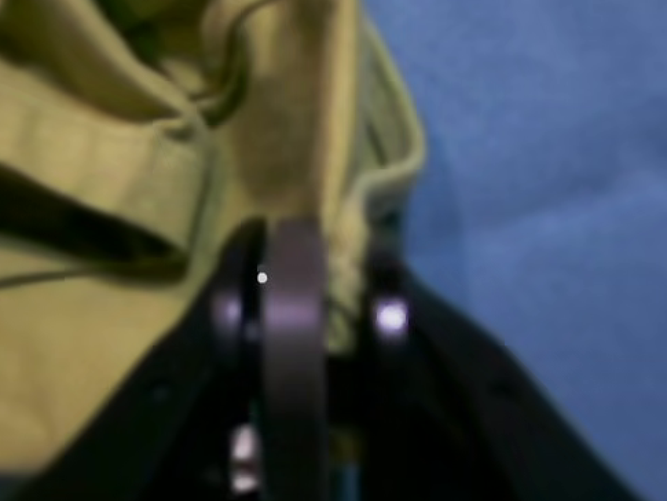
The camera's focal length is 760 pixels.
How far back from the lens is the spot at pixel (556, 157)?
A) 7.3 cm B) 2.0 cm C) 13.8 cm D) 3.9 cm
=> C) 13.8 cm
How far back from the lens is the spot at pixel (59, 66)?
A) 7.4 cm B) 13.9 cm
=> B) 13.9 cm
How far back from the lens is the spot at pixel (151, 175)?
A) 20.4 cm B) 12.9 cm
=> B) 12.9 cm
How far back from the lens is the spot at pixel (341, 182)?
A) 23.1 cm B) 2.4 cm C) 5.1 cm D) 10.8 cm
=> D) 10.8 cm
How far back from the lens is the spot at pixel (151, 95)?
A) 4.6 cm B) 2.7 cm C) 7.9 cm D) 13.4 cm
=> D) 13.4 cm
